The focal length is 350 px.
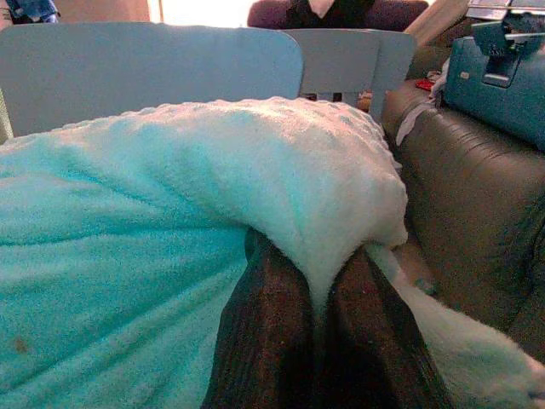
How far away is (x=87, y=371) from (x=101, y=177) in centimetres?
5.0

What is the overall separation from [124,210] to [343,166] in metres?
0.060

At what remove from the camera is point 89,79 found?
0.409 m

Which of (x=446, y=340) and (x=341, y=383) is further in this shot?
(x=446, y=340)

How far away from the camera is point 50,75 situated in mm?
414

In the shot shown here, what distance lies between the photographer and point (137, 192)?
9.6 cm

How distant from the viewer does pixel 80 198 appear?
0.314ft

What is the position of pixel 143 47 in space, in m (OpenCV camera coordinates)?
(-0.147, -0.178, 0.390)

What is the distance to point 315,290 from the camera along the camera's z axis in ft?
0.222

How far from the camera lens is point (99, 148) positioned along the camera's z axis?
108mm

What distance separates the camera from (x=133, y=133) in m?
0.107

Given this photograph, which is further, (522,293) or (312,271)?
(522,293)

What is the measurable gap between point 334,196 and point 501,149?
716 mm

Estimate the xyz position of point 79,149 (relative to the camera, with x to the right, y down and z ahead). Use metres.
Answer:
(-0.060, -0.017, 0.107)

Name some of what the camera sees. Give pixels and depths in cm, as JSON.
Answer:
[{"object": "cover", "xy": [324, 196], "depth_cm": 7.2}]

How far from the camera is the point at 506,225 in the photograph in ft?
1.825

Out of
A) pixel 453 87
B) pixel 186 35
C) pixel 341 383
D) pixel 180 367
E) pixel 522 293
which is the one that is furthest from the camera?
pixel 453 87

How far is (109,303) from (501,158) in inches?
28.20
